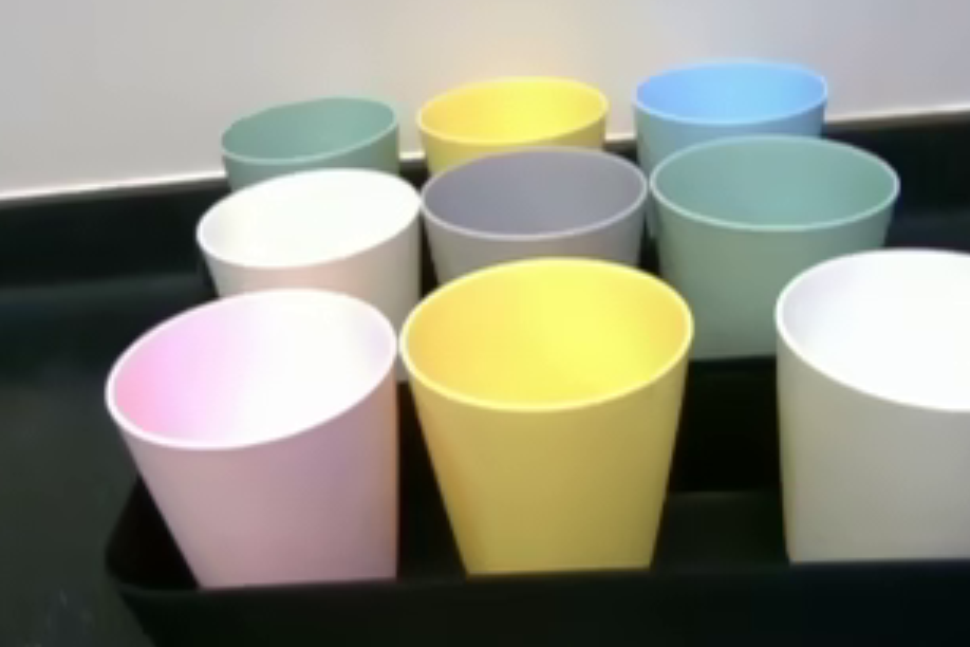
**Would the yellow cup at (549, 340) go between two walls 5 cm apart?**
No

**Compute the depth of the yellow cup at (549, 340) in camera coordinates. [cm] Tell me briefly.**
About 30.2 cm from the camera.

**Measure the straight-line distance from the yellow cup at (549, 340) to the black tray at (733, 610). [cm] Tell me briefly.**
Best guess: 9.1 cm.

